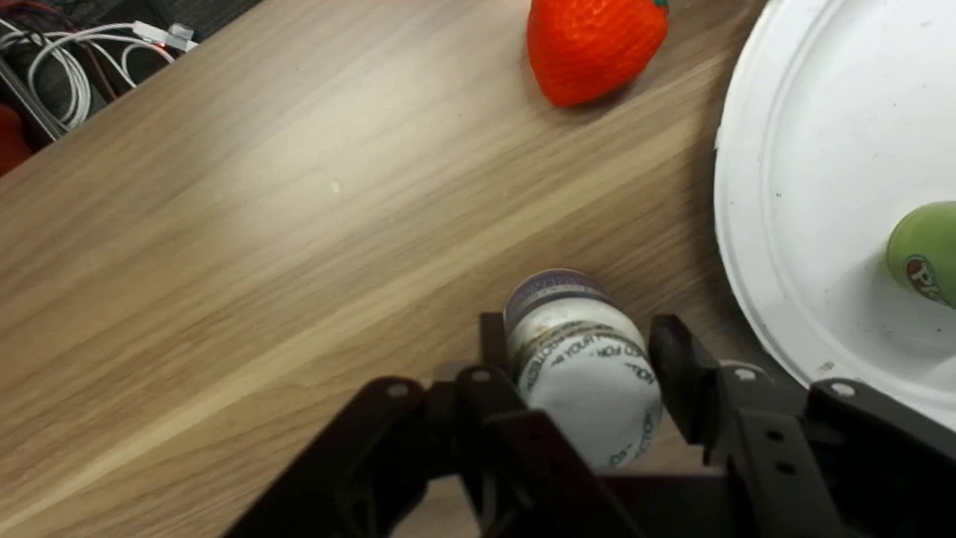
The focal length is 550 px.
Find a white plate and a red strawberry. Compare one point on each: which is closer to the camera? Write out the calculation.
White plate: at (838, 139), depth: about 20.5 cm
Red strawberry: at (595, 38), depth: about 16.8 cm
Comparison: 16.8 < 20.5
Closer: red strawberry
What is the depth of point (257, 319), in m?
0.232
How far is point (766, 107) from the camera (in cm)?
18.8
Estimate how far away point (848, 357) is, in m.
0.207
